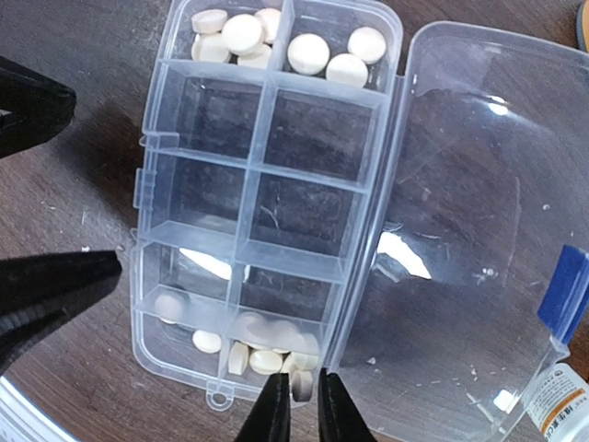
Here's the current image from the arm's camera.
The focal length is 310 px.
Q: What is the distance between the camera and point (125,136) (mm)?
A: The distance from the camera to point (125,136) is 95 millimeters.
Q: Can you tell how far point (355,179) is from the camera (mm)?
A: The z-distance from the camera to point (355,179) is 95 millimeters.
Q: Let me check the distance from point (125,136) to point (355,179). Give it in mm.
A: Between point (125,136) and point (355,179), the distance is 80 millimeters.
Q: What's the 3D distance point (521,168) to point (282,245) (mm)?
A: Taking depth into account, point (521,168) and point (282,245) are 90 millimeters apart.
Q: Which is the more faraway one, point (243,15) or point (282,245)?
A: Depth comparison of point (243,15) and point (282,245): the farther is point (282,245).
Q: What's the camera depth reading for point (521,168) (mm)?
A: The range from the camera to point (521,168) is 92 millimeters.
